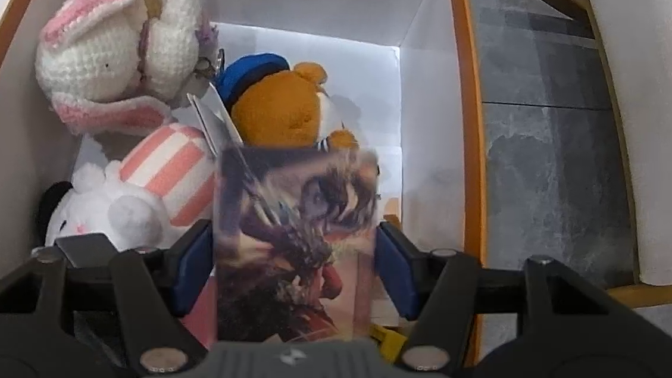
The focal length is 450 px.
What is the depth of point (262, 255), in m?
0.123
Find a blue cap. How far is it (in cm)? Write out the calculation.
Pixel: (248, 73)
Edge pixels: (220, 95), (276, 54)
Size in pixels = sqrt((276 - 220)**2 + (95 - 54)**2) = 69 px
True size ~ 3.8 cm
Distance = focal length * true size / size in pixels = 450 * 3.8 / 69 = 24.8 cm
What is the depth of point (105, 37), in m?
0.198
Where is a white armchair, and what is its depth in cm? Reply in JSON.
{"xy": [661, 111], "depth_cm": 40.7}
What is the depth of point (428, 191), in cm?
21.9
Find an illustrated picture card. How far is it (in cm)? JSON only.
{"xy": [297, 211], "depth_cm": 12.6}
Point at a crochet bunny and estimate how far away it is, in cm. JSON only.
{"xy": [119, 56], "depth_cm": 20.6}
